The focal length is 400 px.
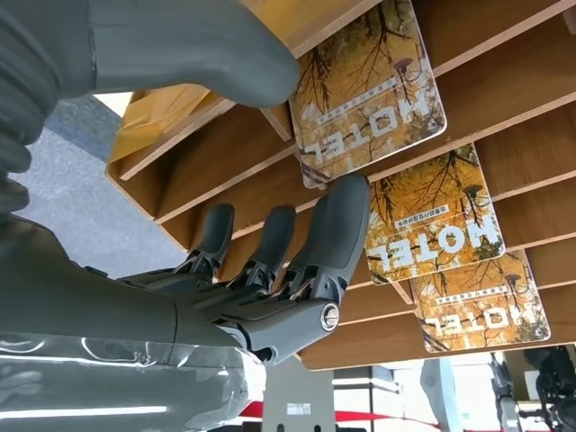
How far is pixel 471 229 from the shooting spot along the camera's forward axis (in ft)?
0.540

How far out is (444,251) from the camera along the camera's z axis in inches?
6.79

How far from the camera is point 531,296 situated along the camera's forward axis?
0.608ft

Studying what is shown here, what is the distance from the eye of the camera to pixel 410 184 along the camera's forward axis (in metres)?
0.181

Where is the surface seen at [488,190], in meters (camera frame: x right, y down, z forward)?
(0.083, -0.011, 0.162)

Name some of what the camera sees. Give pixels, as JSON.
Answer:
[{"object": "rack", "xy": [555, 81]}]

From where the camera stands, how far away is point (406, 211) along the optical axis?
0.182m

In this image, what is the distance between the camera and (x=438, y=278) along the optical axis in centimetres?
21.0

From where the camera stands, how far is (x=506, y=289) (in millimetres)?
191

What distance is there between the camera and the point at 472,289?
0.200m
